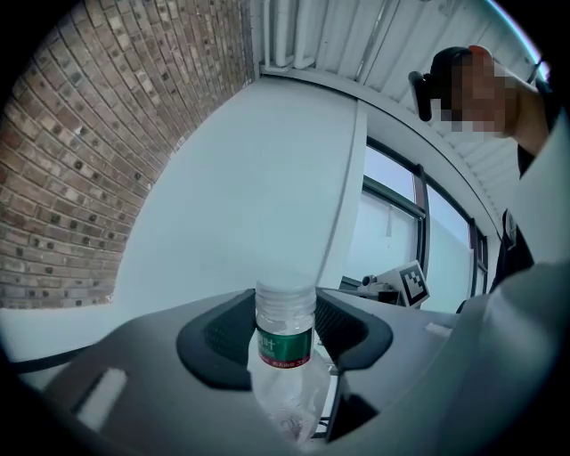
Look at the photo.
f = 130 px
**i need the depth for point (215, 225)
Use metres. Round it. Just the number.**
0.57

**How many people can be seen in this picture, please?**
Just one

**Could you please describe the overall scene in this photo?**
A wide-angle wrist view shows a gripper with dark pads around a clear plastic item with a printed band. Behind it are a brick wall, a plain pale wall, and dark-framed windows beneath a white ribbed ceiling. Someone with a blurred face is at the upper right.

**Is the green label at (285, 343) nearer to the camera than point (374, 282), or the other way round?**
green label at (285, 343)

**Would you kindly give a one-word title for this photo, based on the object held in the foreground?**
Bottle

